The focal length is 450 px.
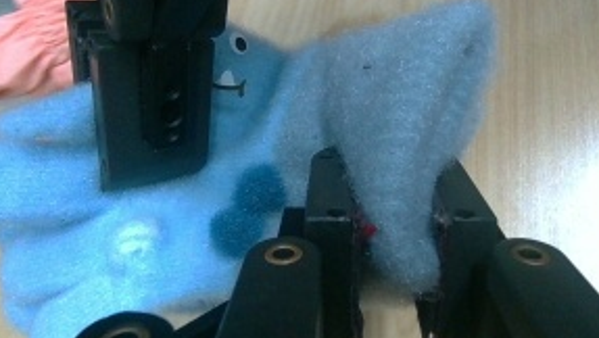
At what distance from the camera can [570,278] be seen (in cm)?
6.3

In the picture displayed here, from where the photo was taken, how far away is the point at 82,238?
0.346ft

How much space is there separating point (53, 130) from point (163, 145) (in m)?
0.022

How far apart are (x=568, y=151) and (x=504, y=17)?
73 mm

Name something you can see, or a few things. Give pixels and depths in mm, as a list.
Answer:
- fuzzy blue glove [241,178]: 125 mm

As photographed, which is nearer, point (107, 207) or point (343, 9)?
point (107, 207)

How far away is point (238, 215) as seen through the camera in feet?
0.393

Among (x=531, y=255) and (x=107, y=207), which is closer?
(x=531, y=255)

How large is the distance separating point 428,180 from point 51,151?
0.250ft

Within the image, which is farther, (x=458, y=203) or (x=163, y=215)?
(x=163, y=215)

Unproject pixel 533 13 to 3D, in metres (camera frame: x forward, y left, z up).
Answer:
(0.201, -0.109, 0.072)

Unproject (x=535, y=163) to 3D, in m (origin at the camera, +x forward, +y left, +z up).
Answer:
(0.173, -0.094, 0.002)

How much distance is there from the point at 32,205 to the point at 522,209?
15.7cm

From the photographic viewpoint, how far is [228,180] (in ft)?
0.404

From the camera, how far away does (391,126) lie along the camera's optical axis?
8.9 centimetres

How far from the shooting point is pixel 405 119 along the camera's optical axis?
8.8 centimetres

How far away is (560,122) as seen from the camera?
17.7 cm

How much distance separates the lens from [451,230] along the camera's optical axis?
0.246 feet
